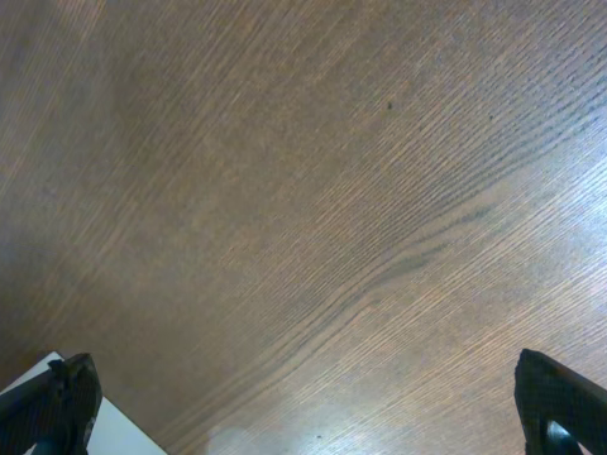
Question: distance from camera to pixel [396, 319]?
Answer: 29.9 centimetres

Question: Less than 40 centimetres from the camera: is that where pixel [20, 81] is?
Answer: yes

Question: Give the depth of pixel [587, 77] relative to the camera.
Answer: 23.0 centimetres

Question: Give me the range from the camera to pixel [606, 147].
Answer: 23.9 centimetres

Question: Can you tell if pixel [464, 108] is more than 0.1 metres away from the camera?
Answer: yes

